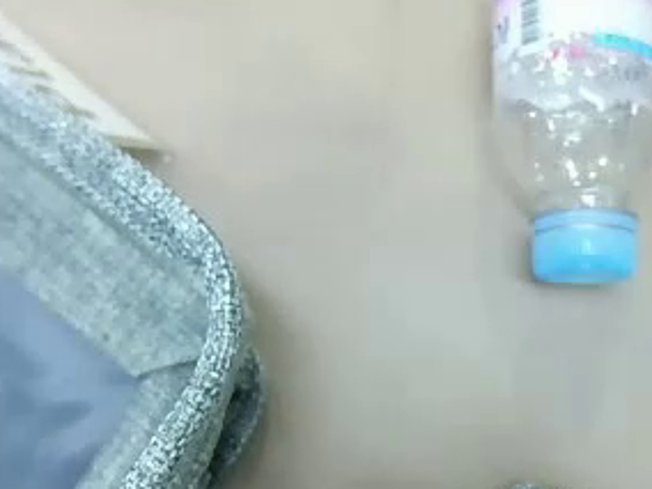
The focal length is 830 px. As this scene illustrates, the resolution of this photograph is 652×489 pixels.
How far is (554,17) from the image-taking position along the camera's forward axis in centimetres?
23.2

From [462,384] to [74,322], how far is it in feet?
0.41

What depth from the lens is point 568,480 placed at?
0.831 feet

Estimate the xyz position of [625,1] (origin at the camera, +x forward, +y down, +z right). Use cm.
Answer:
(23.1, -7.4, 8.8)

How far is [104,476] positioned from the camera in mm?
248

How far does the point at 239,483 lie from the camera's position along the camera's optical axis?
0.829 feet

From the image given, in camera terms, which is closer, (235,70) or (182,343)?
(182,343)

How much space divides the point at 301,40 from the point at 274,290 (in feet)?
0.28

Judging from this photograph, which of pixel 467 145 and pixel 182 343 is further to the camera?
pixel 467 145

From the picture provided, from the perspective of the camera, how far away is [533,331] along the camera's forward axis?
26.3 cm

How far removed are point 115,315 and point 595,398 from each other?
0.513 ft

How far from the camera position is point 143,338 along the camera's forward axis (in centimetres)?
25.3

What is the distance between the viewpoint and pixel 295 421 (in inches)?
10.11

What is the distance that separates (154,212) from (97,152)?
21mm

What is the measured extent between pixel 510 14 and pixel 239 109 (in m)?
0.09

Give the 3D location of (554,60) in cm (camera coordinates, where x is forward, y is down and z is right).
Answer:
(23.1, -5.4, 6.5)

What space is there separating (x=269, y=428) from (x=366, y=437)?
0.100ft

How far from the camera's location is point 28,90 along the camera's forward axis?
0.19 m

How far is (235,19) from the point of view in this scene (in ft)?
0.93

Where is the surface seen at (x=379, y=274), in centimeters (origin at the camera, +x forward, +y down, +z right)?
(26.6, 1.0, 1.7)
